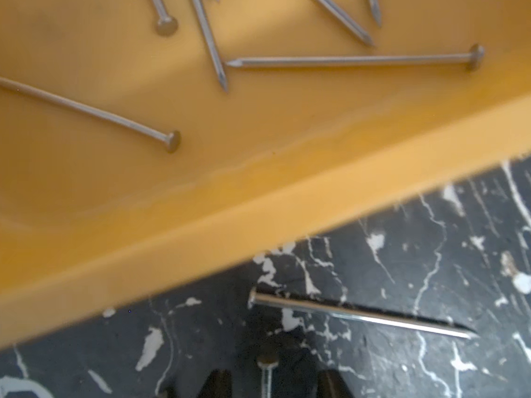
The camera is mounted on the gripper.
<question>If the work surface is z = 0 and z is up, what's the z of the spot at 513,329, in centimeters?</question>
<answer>0 cm</answer>
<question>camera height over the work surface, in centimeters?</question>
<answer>10 cm</answer>
